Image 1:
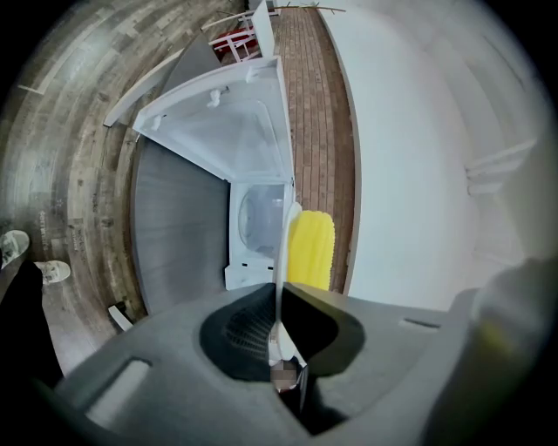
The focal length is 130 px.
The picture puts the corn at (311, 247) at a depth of 13cm.
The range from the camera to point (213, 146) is 23cm.
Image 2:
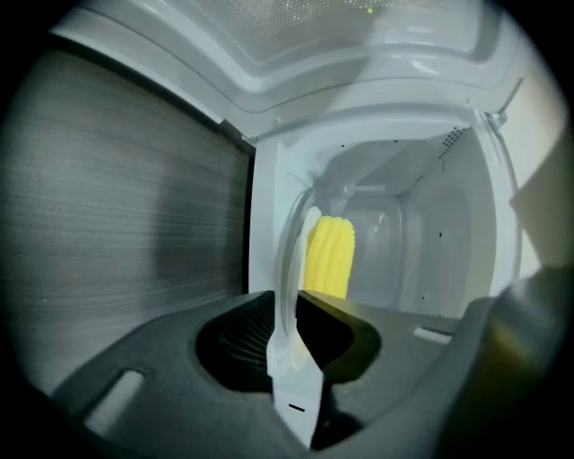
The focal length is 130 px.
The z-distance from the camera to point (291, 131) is 11cm.
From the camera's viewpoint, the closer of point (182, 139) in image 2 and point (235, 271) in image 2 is point (182, 139) in image 2.
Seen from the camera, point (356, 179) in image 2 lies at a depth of 24cm.
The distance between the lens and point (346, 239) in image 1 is 90cm.
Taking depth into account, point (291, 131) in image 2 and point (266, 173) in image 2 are 4cm apart.
